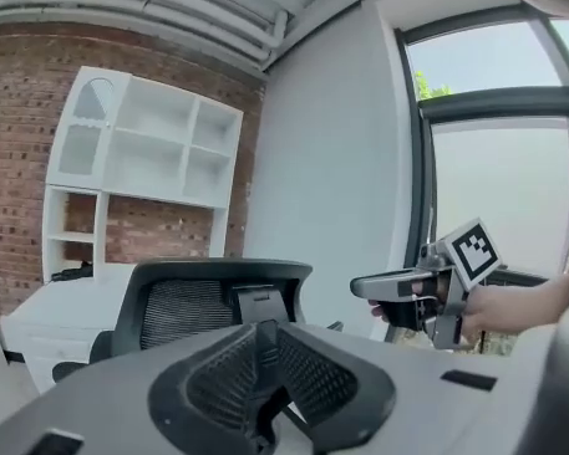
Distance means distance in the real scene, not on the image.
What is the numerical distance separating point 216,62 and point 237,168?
938mm

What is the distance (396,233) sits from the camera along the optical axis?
0.702m

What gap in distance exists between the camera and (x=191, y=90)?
1097 mm

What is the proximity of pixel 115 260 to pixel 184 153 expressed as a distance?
822 mm

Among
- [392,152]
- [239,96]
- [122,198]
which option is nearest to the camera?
[392,152]

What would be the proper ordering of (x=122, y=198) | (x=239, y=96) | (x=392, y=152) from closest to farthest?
1. (x=392, y=152)
2. (x=122, y=198)
3. (x=239, y=96)

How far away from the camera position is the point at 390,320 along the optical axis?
0.824 ft

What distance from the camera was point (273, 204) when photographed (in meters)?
1.270

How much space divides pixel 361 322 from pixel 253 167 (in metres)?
1.340

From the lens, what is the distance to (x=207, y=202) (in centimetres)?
103.3

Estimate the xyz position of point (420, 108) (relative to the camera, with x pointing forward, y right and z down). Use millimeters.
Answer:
(782, 718, -605)

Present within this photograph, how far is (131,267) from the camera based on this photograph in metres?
0.948

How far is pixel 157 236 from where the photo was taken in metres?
1.090

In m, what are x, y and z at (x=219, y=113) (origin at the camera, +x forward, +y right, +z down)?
(1.042, -0.398, -0.733)

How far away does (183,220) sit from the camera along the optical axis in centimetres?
120.2

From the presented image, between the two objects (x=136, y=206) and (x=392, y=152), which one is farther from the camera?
(x=136, y=206)

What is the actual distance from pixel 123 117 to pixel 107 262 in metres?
0.899

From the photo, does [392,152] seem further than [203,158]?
No

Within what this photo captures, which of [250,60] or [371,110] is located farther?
[250,60]

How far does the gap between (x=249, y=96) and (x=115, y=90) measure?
3.578 feet

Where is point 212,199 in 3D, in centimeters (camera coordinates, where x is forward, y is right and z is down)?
(123.5, -49.9, -19.7)

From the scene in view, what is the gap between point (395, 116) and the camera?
0.672 m

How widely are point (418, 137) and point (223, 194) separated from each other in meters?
1.122
